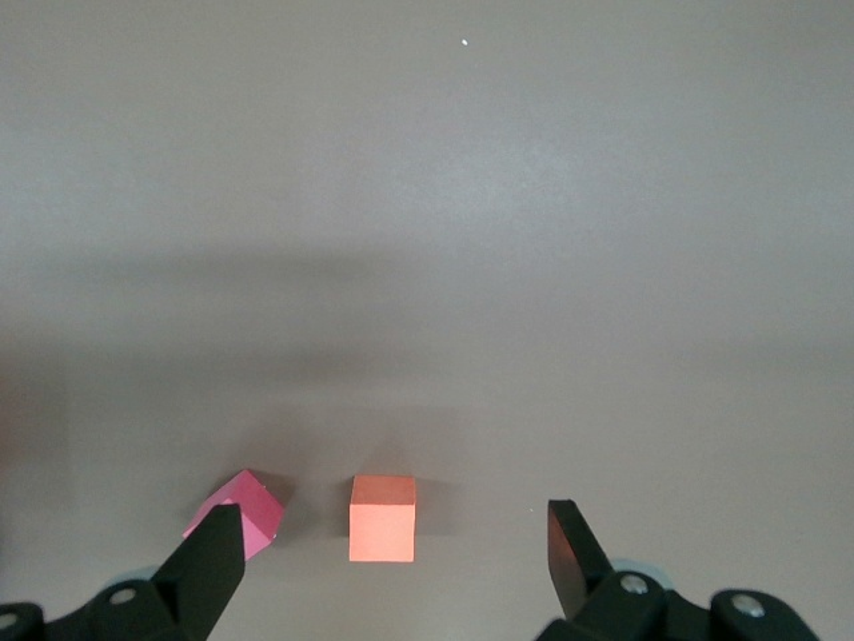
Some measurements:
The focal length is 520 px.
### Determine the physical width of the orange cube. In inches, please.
approximately 2.4 in

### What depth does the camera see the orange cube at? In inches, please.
approximately 19.4 in

